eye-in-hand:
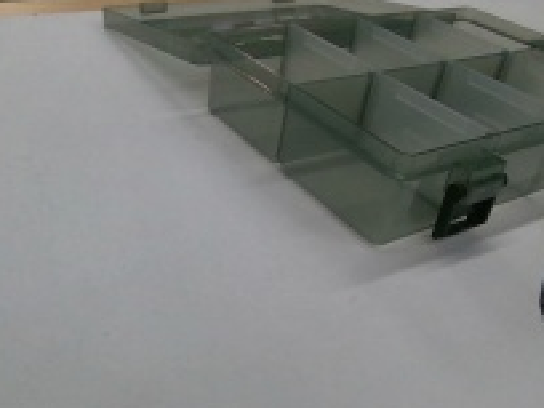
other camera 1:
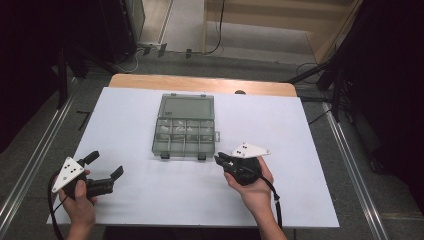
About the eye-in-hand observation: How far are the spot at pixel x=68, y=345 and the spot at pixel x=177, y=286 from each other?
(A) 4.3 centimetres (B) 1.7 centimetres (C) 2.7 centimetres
(A) 4.3 centimetres

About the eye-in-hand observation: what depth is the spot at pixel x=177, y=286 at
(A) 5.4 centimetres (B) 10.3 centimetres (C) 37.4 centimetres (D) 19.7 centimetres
(D) 19.7 centimetres

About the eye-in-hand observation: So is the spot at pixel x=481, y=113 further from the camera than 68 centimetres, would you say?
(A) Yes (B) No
(B) No

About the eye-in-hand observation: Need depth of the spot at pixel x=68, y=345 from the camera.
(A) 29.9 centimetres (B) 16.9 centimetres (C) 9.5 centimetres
(B) 16.9 centimetres

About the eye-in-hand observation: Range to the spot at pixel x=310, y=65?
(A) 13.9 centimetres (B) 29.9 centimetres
(B) 29.9 centimetres

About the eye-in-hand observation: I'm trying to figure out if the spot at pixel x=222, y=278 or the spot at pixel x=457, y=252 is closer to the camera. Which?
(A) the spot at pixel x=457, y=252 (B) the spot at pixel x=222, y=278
(B) the spot at pixel x=222, y=278

